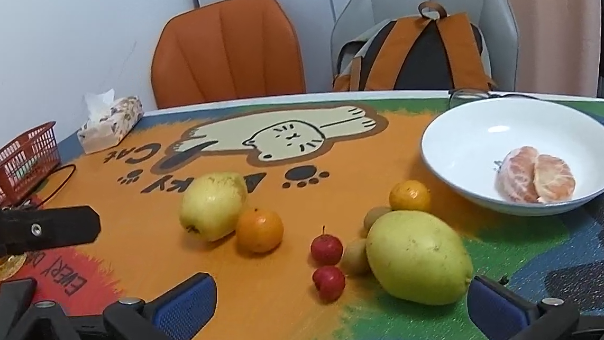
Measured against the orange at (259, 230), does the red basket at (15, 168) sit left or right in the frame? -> Left.
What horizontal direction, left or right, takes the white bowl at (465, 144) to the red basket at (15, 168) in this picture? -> Left.
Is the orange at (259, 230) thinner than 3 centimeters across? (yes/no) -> No.
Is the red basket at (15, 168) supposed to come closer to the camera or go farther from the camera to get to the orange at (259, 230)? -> Closer.
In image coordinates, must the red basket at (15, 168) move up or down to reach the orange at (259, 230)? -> Down.
